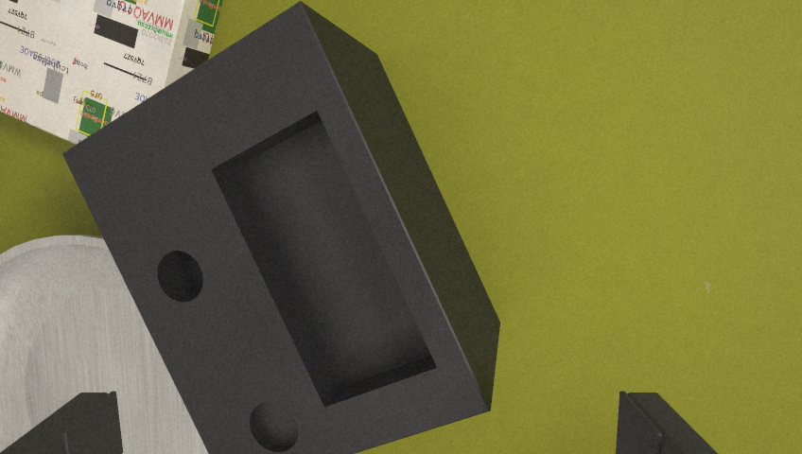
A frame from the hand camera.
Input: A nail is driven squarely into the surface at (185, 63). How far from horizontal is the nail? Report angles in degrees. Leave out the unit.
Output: 0
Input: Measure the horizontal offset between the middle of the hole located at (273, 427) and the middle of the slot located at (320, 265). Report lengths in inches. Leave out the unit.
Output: 2.1
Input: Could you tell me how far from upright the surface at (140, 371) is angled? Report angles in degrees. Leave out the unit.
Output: 90
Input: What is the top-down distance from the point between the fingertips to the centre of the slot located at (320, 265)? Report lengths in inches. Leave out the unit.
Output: 1.4
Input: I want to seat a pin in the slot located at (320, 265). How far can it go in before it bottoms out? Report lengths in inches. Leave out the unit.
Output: 0.5
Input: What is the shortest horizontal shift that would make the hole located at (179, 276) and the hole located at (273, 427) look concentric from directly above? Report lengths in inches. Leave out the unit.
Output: 2.1
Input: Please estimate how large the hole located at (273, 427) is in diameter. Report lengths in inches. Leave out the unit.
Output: 0.6
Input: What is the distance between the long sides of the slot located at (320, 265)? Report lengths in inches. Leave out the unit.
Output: 1.5
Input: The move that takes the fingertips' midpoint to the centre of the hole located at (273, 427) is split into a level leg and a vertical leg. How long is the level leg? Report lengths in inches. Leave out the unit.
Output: 1.9
